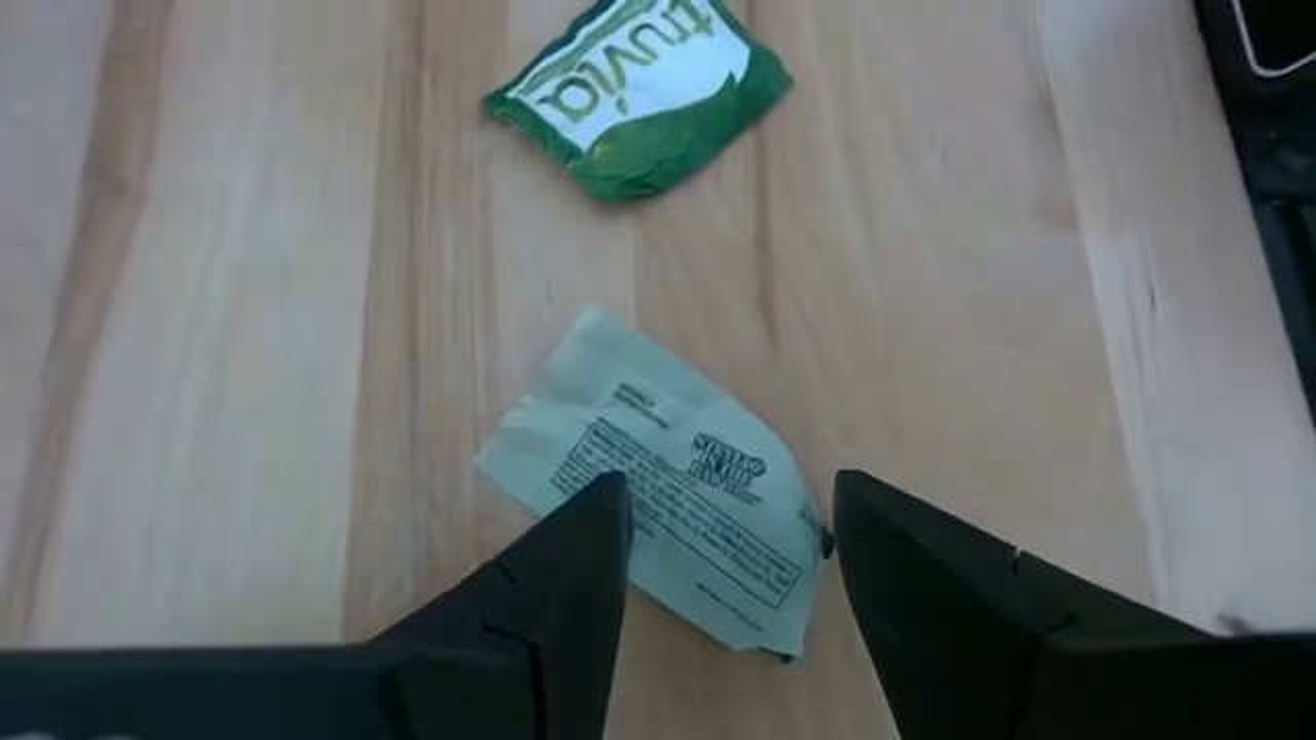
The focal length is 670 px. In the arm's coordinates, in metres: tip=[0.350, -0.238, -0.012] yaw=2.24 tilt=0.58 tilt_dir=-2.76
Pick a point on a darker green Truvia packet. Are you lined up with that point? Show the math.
Darker green Truvia packet: pixel (640, 89)
Going straight down, the gripper lands at: (724, 492)
Error right in the picture ≈ -0.014 m
Error up in the picture ≈ 0.075 m
Picture right, in the arm's axes = (cos(yaw), sin(yaw)) = (cos(2.24), sin(2.24)) = (-0.620, 0.784)
Picture up, in the arm's axes = (-sin(yaw), cos(yaw)) = (-0.784, -0.620)
Move = error right × picture right + error up × picture up = -0.014 × (-0.620, 0.784) + 0.075 × (-0.784, -0.620) = (-0.050, -0.057) m
Goal = tip + move = (0.350, -0.238) + (-0.050, -0.057) = (0.300, -0.295) m
Distance to move = √((-0.050)² + (-0.057)²) = 0.076 m
Lined up (within 0.02 m)? 0.076 ≥ 0.02, so no
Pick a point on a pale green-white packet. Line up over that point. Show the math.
Pale green-white packet: pixel (654, 477)
Going straight down, the gripper lands at: (724, 492)
Error right in the picture ≈ -0.011 m
Error up in the picture ≈ 0.002 m
Picture right, in the arm's axes = (cos(yaw), sin(yaw)) = (cos(2.24), sin(2.24)) = (-0.620, 0.784)
Picture up, in the arm's axes = (-sin(yaw), cos(yaw)) = (-0.784, -0.620)
Move = error right × picture right + error up × picture up = -0.011 × (-0.620, 0.784) + 0.002 × (-0.784, -0.620) = (0.005, -0.010) m
Goal = tip + move = (0.350, -0.238) + (0.005, -0.010) = (0.355, -0.248) m
Distance to move = √(0.005² + (-0.010)²) = 0.011 m
Lined up before the move (within 0.02 m)? 0.011 < 0.02, so yes
